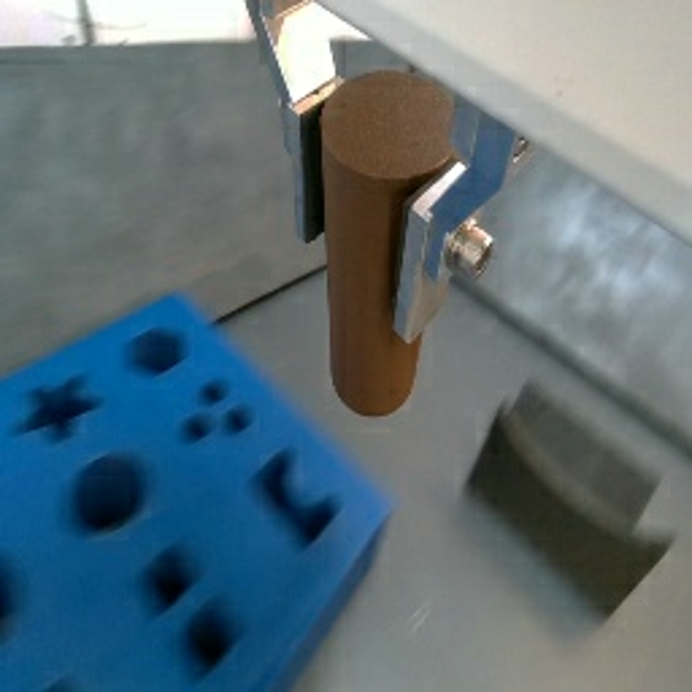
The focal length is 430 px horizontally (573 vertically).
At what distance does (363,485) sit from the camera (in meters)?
0.277

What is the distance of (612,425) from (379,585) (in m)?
0.307

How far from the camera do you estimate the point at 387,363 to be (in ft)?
0.545

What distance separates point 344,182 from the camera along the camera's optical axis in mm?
119

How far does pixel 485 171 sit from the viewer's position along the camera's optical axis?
0.312ft

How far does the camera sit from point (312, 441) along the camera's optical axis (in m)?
0.292

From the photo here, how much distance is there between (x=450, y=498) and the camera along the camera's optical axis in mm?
348

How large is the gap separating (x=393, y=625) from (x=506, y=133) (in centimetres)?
25.3

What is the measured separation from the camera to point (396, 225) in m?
0.125

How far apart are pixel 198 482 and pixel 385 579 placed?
0.138 metres

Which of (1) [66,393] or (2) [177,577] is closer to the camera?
(2) [177,577]

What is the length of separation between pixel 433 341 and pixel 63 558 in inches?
14.61

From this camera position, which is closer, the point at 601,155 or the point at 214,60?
the point at 601,155

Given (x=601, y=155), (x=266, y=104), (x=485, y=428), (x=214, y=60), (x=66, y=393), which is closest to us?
(x=601, y=155)

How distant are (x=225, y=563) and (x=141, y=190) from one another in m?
0.273

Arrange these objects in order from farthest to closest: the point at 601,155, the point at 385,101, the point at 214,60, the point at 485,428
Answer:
the point at 214,60 → the point at 485,428 → the point at 385,101 → the point at 601,155

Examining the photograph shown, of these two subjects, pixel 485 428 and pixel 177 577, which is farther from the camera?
pixel 485 428

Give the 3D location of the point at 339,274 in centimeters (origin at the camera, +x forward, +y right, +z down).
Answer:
(14.5, 0.1, -1.9)

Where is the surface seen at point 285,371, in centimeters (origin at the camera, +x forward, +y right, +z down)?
(40.4, -5.0, 1.6)

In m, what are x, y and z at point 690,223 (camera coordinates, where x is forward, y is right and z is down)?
(0.058, 0.049, -0.013)

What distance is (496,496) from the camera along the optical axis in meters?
0.339

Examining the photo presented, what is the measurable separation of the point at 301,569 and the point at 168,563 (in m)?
0.074

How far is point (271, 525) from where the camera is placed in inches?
9.76
